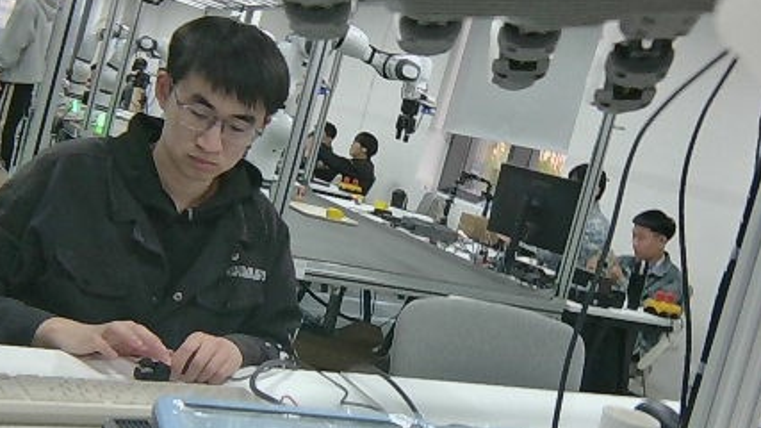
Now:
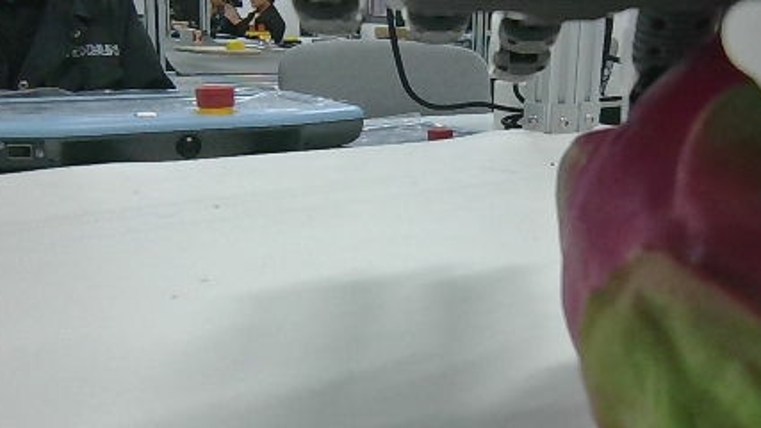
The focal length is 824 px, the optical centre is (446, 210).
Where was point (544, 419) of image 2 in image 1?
out of view
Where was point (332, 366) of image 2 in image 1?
out of view
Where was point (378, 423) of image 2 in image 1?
out of view
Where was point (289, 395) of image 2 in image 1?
out of view
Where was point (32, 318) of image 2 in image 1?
out of view
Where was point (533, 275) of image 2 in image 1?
out of view
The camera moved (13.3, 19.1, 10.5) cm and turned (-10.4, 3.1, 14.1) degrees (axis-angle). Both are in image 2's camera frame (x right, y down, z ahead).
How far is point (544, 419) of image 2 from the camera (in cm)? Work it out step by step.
Same point in image 1: out of view, so can't triangulate
Depth by eye: about 20.3 cm
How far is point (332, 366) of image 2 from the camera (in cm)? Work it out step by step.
Same point in image 1: out of view, so can't triangulate
Depth by eye: about 22.9 cm
